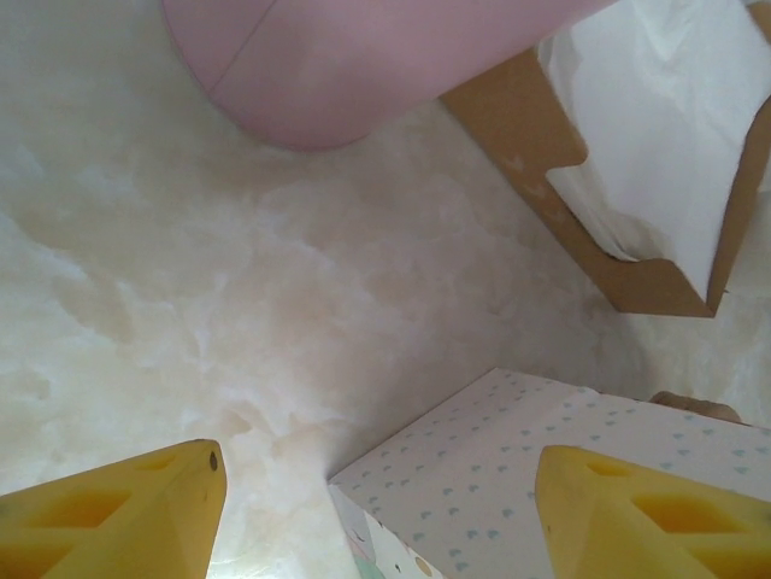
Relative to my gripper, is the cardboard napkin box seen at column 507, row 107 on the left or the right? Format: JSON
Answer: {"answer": "right"}
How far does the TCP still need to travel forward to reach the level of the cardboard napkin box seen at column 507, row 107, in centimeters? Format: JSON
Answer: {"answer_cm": 15.7}
